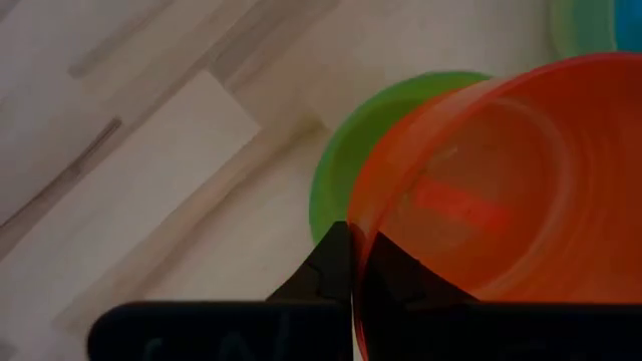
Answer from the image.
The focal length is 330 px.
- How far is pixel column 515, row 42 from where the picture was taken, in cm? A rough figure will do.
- about 17 centimetres
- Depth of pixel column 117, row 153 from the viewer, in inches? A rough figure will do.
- about 7 inches
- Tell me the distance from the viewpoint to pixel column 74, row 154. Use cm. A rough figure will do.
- about 17 centimetres
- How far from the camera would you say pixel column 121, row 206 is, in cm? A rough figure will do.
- about 18 centimetres
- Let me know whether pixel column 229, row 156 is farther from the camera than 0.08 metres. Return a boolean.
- true
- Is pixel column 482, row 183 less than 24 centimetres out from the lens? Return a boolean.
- true
